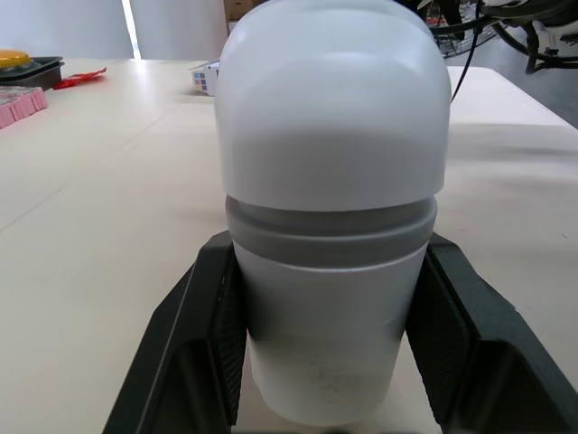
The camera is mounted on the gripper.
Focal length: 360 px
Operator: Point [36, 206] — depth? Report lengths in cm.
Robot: ~25.6 cm
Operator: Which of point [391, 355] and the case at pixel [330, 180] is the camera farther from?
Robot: Point [391, 355]
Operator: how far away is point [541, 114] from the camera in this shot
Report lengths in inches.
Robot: ~16.6 in
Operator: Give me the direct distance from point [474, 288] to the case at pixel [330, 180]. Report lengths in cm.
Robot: ~3.4 cm
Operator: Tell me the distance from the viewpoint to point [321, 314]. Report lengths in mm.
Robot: ~68 mm
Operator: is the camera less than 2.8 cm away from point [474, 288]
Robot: No
